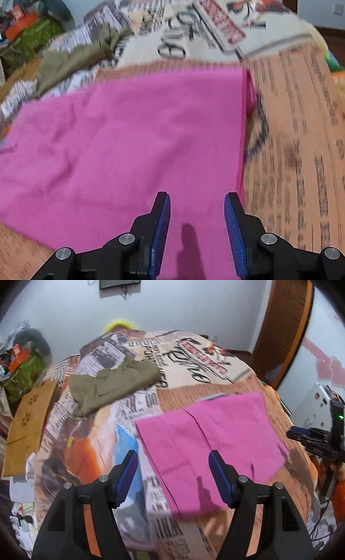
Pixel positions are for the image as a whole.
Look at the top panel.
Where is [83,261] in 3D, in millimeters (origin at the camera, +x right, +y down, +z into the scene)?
(-36, 46, 67)

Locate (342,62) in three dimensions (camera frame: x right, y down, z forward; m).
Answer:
(1.137, -0.555, 1.029)

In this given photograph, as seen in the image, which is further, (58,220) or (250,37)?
(250,37)

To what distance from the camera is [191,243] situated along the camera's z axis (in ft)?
0.466

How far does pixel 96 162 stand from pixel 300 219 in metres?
0.199

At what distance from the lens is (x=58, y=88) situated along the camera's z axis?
416 millimetres

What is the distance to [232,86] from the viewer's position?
0.669 ft

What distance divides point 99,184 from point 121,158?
32 millimetres

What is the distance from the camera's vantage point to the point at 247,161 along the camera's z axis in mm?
197

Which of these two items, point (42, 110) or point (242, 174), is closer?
point (242, 174)

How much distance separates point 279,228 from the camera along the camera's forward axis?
0.506 feet

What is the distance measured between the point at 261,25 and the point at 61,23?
183.6 cm

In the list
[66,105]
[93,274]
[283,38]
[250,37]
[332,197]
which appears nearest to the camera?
[93,274]

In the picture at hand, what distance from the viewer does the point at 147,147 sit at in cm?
19.8

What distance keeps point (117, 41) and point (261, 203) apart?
0.429 metres

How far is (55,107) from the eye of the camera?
26.0 cm

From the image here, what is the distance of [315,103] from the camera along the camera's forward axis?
222 millimetres

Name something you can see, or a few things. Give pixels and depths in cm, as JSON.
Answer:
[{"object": "pink pants", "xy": [119, 146], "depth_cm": 20.4}, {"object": "printed blanket", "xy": [301, 140], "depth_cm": 20.5}]
